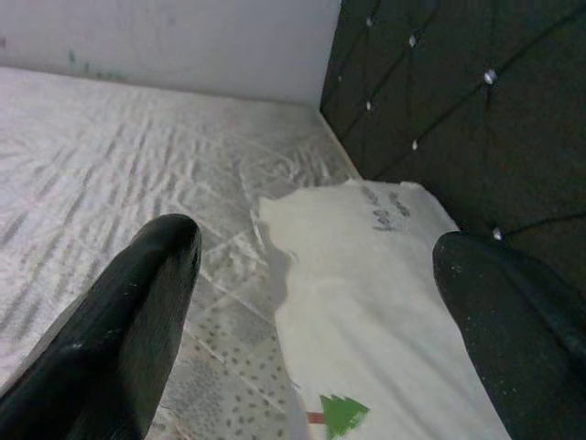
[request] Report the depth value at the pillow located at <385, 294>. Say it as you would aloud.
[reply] forty-two centimetres
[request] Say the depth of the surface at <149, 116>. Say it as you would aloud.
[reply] one hundred seven centimetres
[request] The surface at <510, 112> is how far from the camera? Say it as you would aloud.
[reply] fifty-five centimetres
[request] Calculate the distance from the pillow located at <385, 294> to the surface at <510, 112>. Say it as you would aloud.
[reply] thirty-five centimetres
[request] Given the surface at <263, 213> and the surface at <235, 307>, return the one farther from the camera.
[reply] the surface at <263, 213>
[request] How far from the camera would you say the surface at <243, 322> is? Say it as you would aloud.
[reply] fifty-six centimetres
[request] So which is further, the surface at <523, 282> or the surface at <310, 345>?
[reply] the surface at <310, 345>
